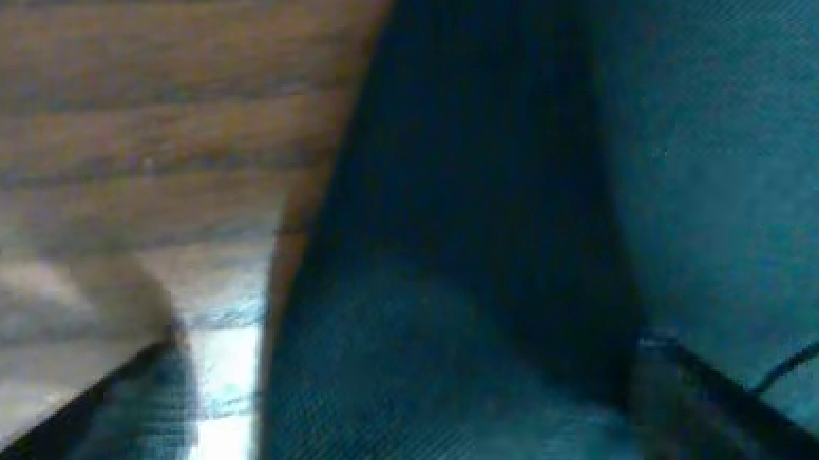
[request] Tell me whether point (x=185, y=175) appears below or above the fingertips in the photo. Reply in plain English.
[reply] Point (x=185, y=175) appears above the fingertips in the photo.
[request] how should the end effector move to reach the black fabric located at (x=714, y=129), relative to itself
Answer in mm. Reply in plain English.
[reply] To get to the black fabric located at (x=714, y=129): 46 mm to the right, 27 mm up and 22 mm forward.
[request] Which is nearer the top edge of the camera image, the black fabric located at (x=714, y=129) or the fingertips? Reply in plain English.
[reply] The black fabric located at (x=714, y=129) is closer to the top edge than the fingertips.
